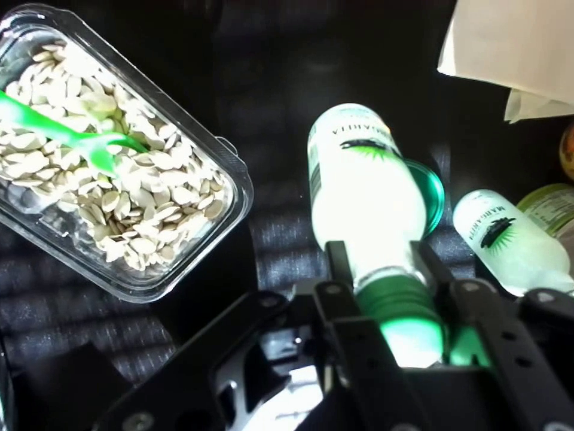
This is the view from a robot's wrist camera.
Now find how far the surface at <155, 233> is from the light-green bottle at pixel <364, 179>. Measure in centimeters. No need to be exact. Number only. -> 21
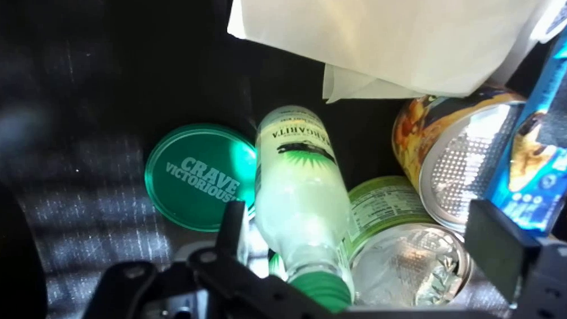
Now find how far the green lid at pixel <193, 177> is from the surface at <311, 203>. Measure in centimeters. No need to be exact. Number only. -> 13
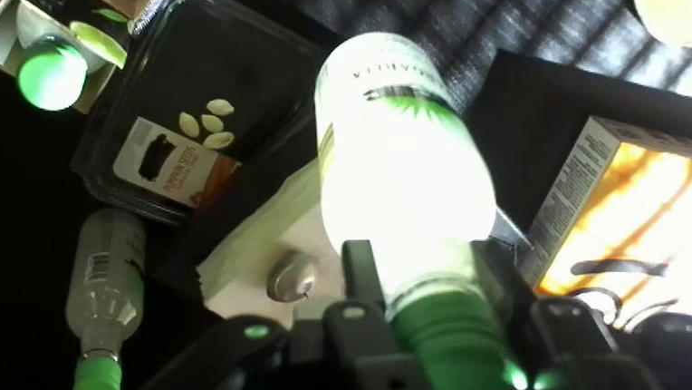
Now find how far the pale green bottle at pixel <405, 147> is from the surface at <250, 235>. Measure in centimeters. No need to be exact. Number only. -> 32
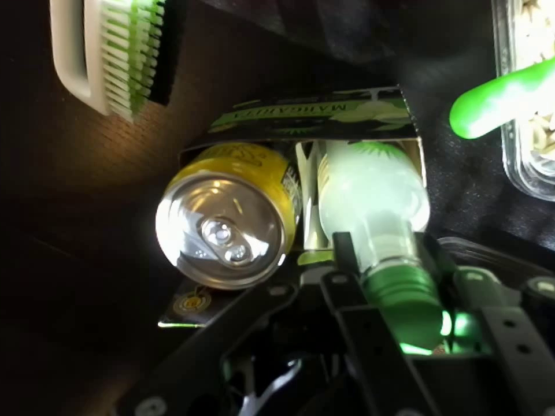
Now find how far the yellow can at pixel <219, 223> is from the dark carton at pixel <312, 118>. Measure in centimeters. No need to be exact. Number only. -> 8
